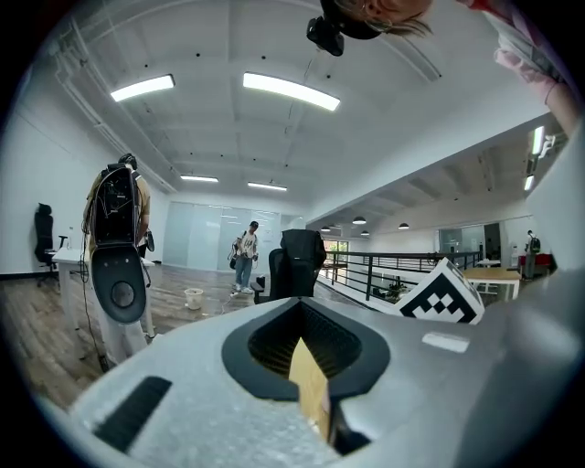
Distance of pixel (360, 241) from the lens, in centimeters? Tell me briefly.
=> Relative to the camera, pixel (360, 241) sits at a depth of 551.6cm.
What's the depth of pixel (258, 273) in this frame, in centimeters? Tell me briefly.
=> The range from the camera to pixel (258, 273) is 410.0cm.
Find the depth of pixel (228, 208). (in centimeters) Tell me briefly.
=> Pixel (228, 208) lies at roughly 422.2cm from the camera.
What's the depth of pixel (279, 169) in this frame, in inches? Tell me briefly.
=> From where the picture was taken, pixel (279, 169) is about 161.2in away.
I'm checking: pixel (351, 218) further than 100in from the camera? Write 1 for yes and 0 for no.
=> 1
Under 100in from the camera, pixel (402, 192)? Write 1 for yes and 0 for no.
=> 0
